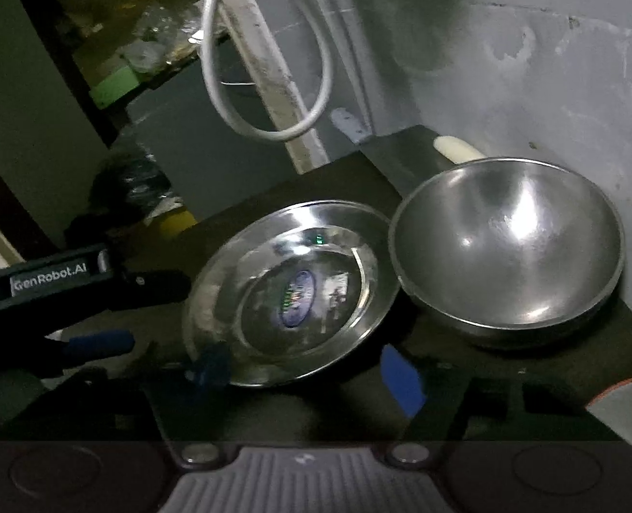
Seen from the camera, the spot at pixel (520, 34) lies at a depth of 14 centimetres.
Of the two, the spot at pixel (231, 54) and the spot at pixel (489, 21), the one nearest the camera is the spot at pixel (489, 21).
The spot at pixel (503, 206) lies at roughly 18 centimetres from the camera.
From where the picture was taken, the spot at pixel (147, 83) is about 144 centimetres away.
